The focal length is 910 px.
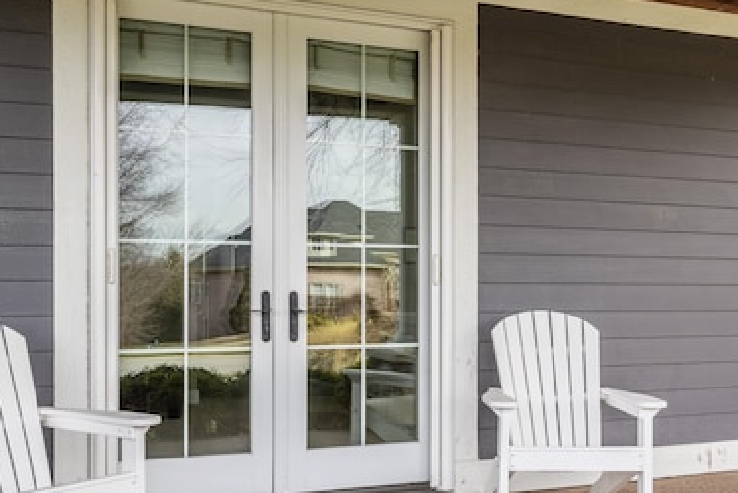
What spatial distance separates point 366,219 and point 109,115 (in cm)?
129

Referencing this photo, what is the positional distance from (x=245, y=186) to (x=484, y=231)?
4.04 ft

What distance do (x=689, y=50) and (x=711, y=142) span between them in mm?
540

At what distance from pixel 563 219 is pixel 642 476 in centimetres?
152

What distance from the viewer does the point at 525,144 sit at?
15.6 ft

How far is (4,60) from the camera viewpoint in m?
3.82

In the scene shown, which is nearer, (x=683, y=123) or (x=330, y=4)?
(x=330, y=4)

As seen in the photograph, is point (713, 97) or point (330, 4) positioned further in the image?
point (713, 97)

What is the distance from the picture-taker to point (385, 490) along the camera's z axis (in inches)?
173

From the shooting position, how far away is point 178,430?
4077 millimetres

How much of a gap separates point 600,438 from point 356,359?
4.56ft

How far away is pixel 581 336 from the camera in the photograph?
448cm

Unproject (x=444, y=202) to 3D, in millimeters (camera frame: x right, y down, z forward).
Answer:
(376, -218, 4521)

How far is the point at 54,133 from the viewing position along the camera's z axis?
3.87 meters

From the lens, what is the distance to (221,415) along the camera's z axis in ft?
13.6

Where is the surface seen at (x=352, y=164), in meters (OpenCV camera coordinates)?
(-0.08, -0.40, 4.47)

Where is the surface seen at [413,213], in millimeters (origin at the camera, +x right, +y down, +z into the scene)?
(224, -162, 4599)

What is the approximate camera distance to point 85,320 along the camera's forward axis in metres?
3.88

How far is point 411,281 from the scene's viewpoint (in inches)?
180

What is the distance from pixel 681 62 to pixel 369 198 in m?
2.06
